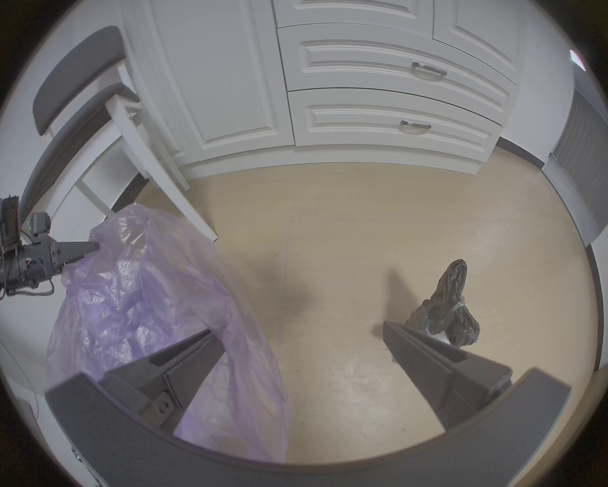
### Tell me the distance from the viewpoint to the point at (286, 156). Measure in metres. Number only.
0.559

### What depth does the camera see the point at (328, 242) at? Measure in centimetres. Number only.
40.0

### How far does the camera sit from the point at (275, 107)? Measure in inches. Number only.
15.7

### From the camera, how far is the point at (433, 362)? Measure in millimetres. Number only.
45

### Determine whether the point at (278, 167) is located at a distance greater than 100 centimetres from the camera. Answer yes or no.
no

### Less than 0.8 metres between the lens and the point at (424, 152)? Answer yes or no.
yes

